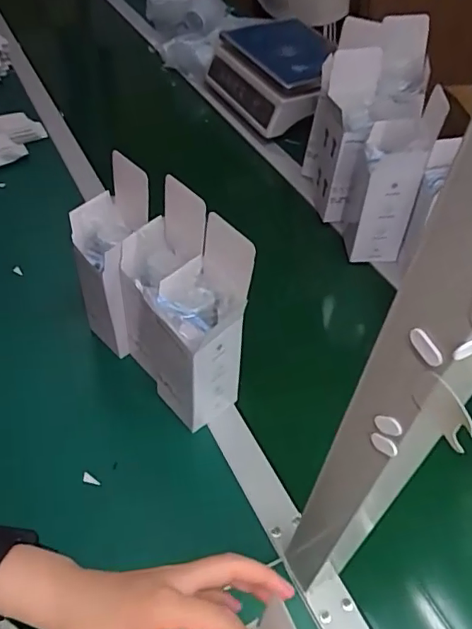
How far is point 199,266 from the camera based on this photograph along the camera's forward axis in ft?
1.769

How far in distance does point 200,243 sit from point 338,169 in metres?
0.360

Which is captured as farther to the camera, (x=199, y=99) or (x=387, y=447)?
(x=199, y=99)

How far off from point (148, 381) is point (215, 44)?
0.827 metres

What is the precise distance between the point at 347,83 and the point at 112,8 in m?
1.067

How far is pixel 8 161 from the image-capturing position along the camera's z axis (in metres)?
0.925

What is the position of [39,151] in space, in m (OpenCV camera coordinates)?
(-0.372, -0.310, 0.957)

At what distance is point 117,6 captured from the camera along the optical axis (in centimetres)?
147.4

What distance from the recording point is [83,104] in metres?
1.322

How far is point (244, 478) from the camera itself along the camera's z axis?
0.608 metres

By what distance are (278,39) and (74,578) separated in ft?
3.652

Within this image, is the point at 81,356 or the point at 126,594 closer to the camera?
the point at 126,594

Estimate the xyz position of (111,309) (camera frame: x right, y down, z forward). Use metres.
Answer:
(-0.151, -0.006, 0.619)

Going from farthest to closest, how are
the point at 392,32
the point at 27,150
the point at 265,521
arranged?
the point at 27,150, the point at 392,32, the point at 265,521

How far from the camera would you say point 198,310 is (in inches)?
20.77

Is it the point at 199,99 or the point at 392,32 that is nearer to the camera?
the point at 392,32

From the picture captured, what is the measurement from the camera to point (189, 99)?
1245 mm

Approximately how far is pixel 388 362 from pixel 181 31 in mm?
1204

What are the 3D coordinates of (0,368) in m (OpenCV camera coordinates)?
(-0.456, 0.104, 0.977)

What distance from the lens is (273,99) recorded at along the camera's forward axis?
0.987 meters

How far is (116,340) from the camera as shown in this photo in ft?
2.184

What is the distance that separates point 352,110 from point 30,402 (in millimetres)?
764

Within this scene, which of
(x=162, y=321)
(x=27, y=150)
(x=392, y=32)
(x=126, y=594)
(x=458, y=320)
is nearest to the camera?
(x=458, y=320)
